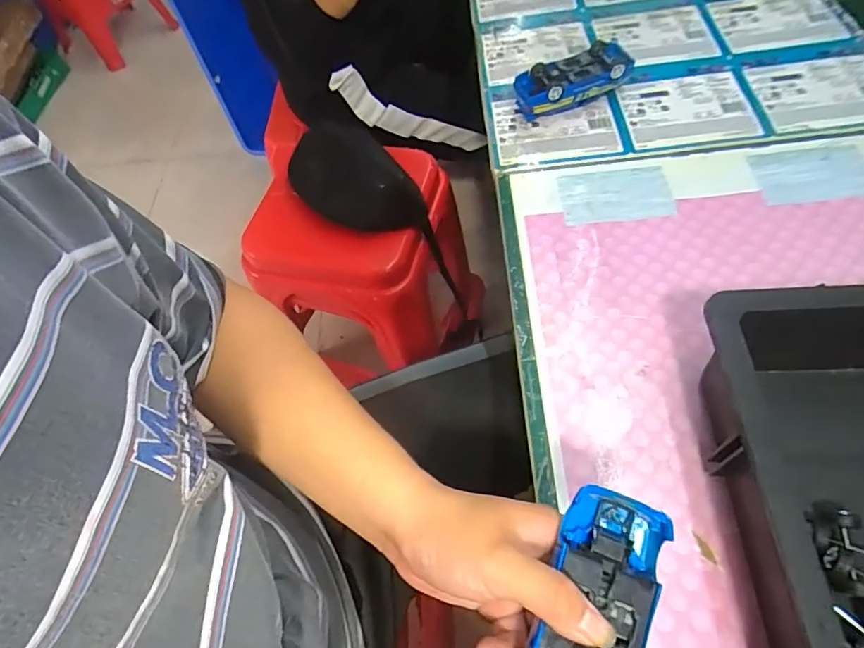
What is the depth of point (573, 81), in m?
0.568
